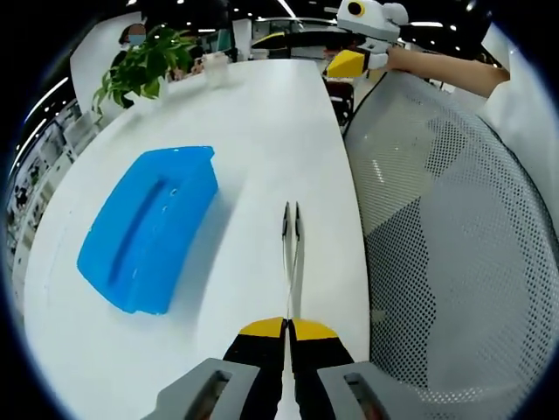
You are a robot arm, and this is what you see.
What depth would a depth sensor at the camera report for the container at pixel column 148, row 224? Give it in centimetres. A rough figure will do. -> 17
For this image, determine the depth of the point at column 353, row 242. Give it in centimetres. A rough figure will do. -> 17
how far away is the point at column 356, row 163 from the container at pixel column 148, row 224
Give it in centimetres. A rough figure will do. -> 28
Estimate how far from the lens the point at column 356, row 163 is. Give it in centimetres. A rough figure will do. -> 23
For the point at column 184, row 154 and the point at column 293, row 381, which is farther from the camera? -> point at column 184, row 154
